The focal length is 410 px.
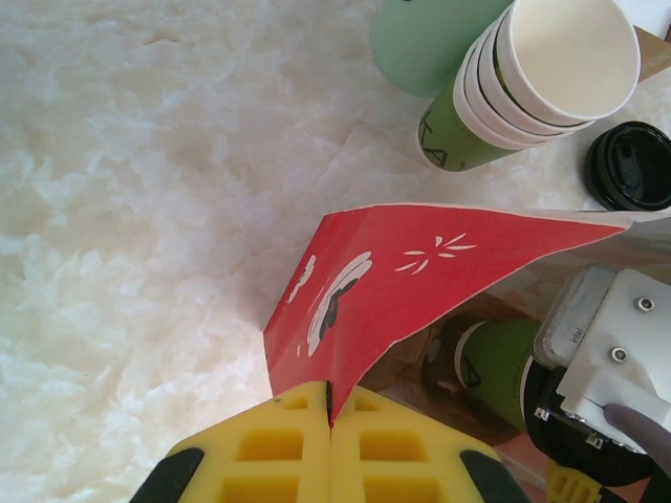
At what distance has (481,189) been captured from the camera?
38.9 cm

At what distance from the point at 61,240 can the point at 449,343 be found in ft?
1.015

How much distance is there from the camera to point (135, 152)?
1.080 feet

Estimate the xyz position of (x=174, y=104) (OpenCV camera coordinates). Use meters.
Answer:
(-0.127, -0.125, 0.339)

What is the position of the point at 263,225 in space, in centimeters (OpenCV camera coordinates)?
(-5.4, -2.4, 34.5)

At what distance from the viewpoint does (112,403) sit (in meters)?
0.309

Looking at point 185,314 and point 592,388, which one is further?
point 185,314

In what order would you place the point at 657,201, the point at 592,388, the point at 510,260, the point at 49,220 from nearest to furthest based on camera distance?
the point at 510,260 → the point at 592,388 → the point at 49,220 → the point at 657,201

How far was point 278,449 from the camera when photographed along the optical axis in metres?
0.073

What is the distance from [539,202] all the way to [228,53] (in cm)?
32.0

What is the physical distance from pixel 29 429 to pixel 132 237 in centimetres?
15.6

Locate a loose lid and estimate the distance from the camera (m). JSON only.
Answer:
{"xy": [632, 166], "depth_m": 0.400}

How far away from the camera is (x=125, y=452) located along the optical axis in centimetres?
30.8

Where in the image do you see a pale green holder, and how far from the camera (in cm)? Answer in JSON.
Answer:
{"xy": [430, 37], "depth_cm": 31.0}

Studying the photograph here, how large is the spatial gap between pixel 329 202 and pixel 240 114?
10.6 cm

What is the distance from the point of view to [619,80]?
0.781 ft

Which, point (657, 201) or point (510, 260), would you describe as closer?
point (510, 260)

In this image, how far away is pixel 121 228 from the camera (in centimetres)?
32.2

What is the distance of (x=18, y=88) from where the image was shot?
316mm
